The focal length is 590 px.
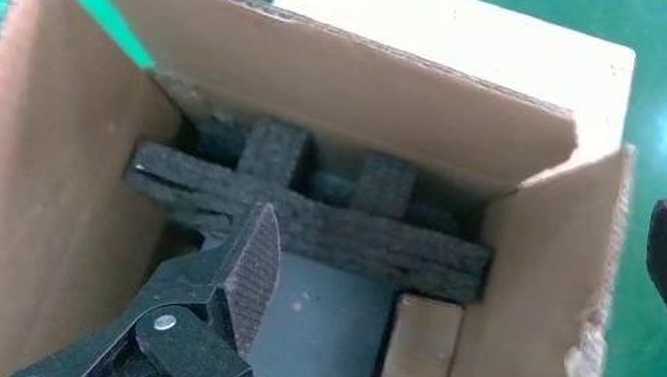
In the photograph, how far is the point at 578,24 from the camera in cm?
43.5

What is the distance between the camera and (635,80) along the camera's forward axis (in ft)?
1.400

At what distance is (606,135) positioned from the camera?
0.397 meters

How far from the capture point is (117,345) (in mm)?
104

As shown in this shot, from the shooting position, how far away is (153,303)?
11.3 cm

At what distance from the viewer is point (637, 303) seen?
0.410m

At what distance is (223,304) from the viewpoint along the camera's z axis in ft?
0.385
